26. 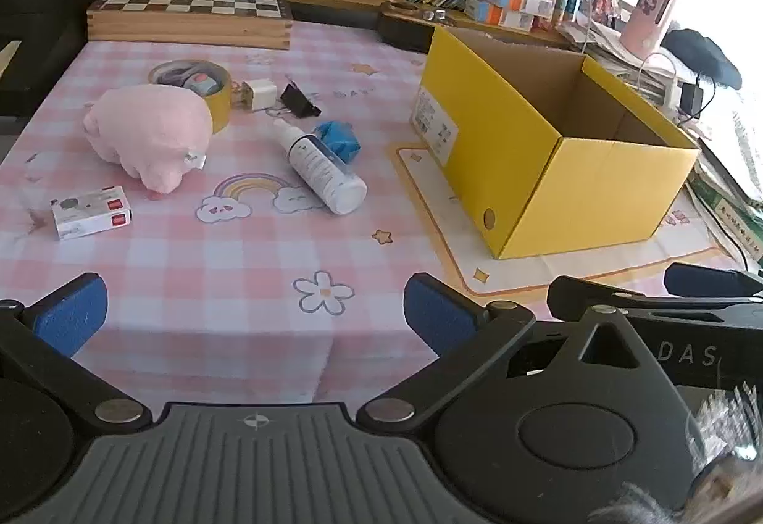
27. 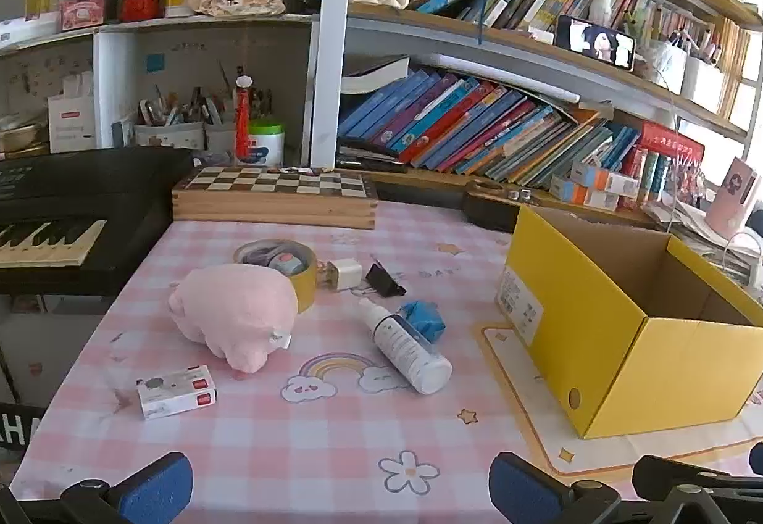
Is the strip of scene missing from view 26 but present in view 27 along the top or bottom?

top

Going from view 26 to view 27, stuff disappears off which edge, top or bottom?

bottom

